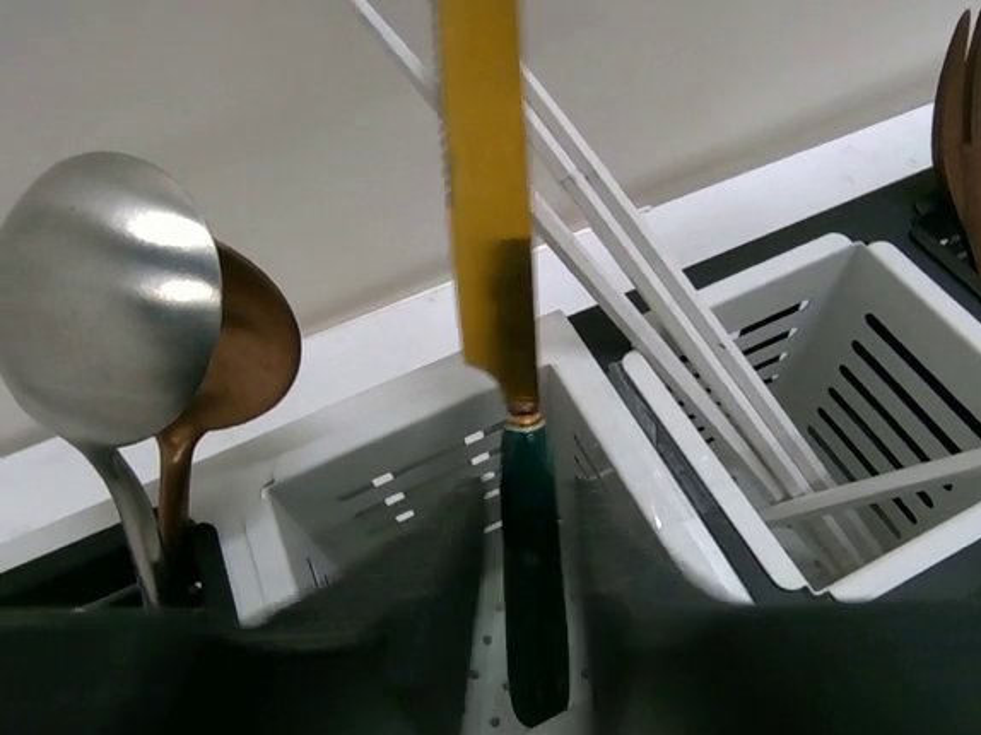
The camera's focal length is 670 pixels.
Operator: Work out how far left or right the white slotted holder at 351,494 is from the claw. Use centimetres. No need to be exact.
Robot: left 5 centimetres
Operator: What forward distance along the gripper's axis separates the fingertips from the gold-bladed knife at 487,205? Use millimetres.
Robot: 24 millimetres
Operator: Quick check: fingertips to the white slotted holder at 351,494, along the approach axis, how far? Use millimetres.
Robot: 11 millimetres
